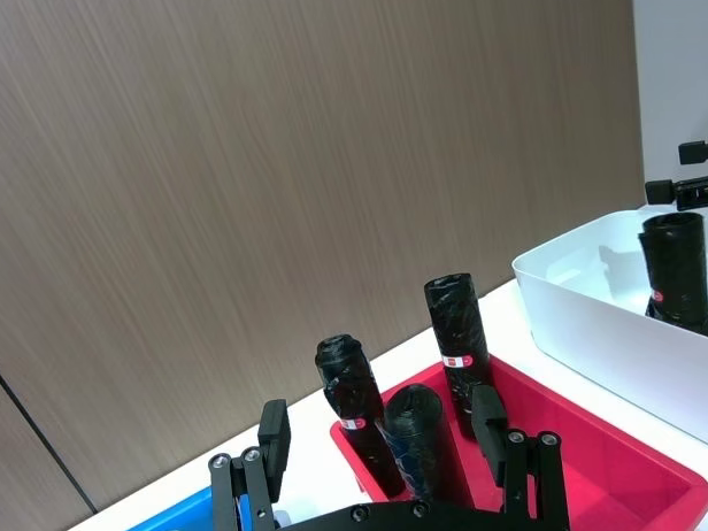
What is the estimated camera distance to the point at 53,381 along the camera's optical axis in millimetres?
474

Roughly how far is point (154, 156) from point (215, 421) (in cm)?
31.9

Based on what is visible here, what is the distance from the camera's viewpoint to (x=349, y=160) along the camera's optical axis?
0.57m

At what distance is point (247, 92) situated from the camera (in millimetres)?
504

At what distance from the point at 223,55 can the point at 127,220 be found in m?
0.20

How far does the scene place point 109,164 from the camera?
0.46m

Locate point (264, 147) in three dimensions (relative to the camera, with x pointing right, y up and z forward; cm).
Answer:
(-10.3, 13.7, 52.5)

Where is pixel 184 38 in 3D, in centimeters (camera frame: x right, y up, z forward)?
(-17.6, 23.6, 46.7)

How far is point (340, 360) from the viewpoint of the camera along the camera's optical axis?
36.9 centimetres

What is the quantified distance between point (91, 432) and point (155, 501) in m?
0.10

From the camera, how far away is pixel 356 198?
0.59 metres

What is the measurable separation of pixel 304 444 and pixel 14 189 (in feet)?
1.30

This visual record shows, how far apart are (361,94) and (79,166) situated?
1.066ft

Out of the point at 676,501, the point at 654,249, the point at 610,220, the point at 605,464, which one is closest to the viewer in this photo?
the point at 676,501

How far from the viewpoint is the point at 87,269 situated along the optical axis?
1.537 ft

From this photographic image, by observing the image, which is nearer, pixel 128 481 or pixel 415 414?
pixel 415 414

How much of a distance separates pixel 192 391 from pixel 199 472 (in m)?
0.09

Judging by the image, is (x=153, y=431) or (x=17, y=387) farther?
(x=153, y=431)

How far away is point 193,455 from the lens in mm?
555

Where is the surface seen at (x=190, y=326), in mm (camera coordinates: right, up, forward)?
(-189, -71, 525)

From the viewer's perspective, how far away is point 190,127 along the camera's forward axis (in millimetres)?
486

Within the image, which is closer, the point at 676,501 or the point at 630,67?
the point at 676,501

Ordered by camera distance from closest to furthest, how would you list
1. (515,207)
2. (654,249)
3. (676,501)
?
(676,501) → (654,249) → (515,207)
